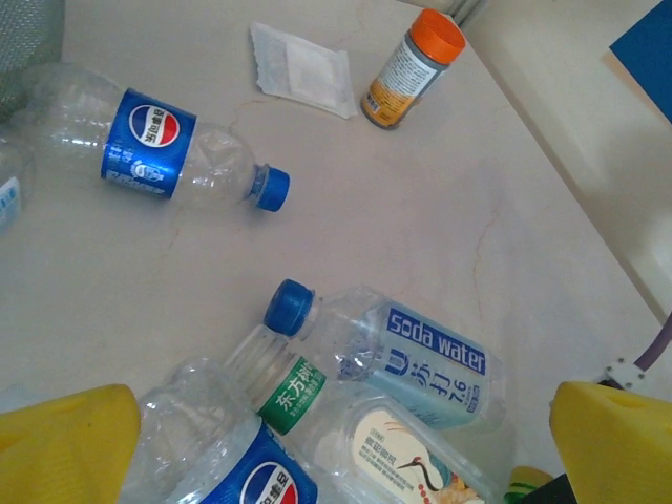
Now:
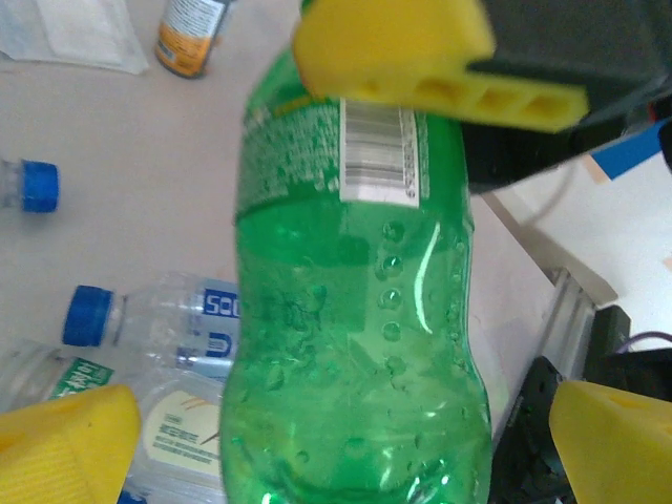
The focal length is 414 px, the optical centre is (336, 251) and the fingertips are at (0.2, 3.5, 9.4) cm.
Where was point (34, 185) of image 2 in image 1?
[272, 186]
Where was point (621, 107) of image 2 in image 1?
out of view
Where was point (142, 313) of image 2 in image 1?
[334, 316]
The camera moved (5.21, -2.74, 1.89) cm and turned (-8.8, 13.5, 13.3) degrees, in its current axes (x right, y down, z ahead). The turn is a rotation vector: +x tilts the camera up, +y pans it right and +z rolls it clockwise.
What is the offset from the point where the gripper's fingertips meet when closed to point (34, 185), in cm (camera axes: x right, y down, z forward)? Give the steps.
Match in image 1: (272, 186)
Lens distortion: small
With the camera's turn undone = (272, 186) rotated by (8.8, -13.5, -13.3) degrees = (140, 142)
Shift in x = 140 - 34 = 106 px
Pixels from centre = 140 - 336 = -196 px
Depth = (focal length × move right - pixels from centre × move ahead) / shift = (414 × 5.21 - (-196) × 1.89) / 106 = (2156.94 - (-370.44)) / 106 = 2527.38 / 106 = 23.8 cm
Right of the camera ≈ -17.6 cm
Down from the camera ≈ -3.9 cm
Offset = (right, down, depth) - fingertips = (-17.6, -3.9, 23.8) - (0.2, 3.5, 9.4) = (-17.8, -7.4, 14.4) cm
Would closing now pinch that exact spot? no
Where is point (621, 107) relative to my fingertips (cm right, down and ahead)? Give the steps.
Match in image 1: out of view, so can't triangulate
Estimated depth ≈ 8.3 cm
Right of the camera = (x - centre x) × depth / focal length = (621 - 336) × 8.3 / 414 = 5.7 cm
Down from the camera = (y - centre y) × depth / focal length = (107 - 251) × 8.3 / 414 = -2.9 cm
Offset = (right, down, depth) - fingertips = (5.7, -2.9, 8.3) - (0.2, 3.5, 9.4) = (5.5, -6.4, -1.1) cm
Would closing now pinch that exact spot? no
